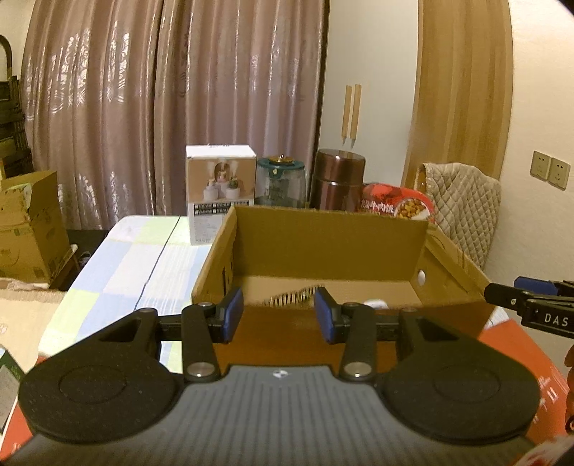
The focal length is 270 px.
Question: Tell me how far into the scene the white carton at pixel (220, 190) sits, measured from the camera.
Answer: Around 49.3 centimetres.

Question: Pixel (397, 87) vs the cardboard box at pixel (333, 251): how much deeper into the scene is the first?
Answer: Around 23.7 centimetres.

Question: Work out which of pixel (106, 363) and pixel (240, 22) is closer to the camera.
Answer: Pixel (106, 363).

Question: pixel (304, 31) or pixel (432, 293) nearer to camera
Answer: Pixel (432, 293).

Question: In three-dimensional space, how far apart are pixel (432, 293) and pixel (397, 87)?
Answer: Around 60.8 centimetres.

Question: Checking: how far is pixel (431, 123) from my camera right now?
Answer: Around 62.4 centimetres.

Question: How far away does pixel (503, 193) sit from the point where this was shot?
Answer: Around 74.8 centimetres.

